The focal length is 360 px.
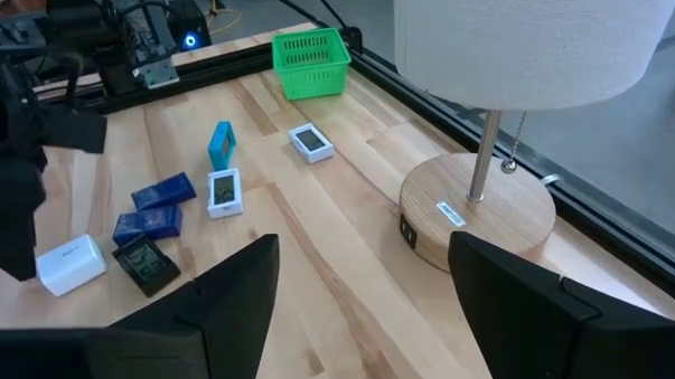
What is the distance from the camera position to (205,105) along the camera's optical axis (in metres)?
0.58

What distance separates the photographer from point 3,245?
0.863ft

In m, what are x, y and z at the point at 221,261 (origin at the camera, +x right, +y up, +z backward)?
(-0.112, -0.069, -0.350)

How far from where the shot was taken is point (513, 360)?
2.95 inches

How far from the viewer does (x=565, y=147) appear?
1804 millimetres

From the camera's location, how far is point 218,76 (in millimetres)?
630

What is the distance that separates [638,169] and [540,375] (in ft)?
6.85

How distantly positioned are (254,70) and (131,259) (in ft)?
1.39

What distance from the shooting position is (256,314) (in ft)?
0.28

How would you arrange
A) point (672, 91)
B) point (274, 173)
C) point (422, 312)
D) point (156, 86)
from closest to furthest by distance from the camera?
1. point (422, 312)
2. point (274, 173)
3. point (156, 86)
4. point (672, 91)

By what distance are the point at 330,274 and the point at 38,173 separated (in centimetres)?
23.2

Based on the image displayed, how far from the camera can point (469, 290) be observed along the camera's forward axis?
0.303 feet

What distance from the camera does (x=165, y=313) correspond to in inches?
2.41

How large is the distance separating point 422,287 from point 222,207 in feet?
0.71

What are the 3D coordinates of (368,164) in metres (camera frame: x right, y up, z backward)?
(0.038, 0.030, -0.442)

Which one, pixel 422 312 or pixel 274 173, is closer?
pixel 422 312

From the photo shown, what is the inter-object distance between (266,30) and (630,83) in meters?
3.29

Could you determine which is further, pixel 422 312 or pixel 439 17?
pixel 422 312

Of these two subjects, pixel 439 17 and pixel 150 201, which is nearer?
pixel 439 17

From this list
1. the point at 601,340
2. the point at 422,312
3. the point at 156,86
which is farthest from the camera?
the point at 156,86

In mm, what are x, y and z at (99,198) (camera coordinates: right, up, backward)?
(-283, -11, -428)

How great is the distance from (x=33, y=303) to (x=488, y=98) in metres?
0.41

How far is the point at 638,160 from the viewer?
1.70m
